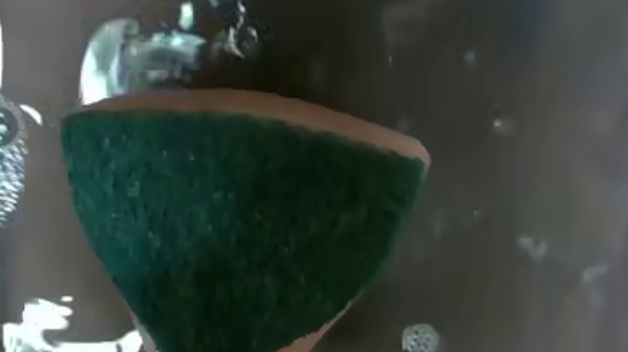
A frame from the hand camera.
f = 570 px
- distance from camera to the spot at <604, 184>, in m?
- The camera is 0.145 meters from the spot at <604, 184>.
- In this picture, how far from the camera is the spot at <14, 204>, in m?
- I'd estimate 0.131 meters.
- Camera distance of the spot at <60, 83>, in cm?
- Roughly 12.5 centimeters.
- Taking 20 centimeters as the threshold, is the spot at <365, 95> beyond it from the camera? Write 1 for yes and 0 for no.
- 0
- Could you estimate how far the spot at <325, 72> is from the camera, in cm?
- About 13.1 centimeters from the camera.
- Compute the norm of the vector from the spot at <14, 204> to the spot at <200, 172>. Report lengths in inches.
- Looks like 2.8 inches.
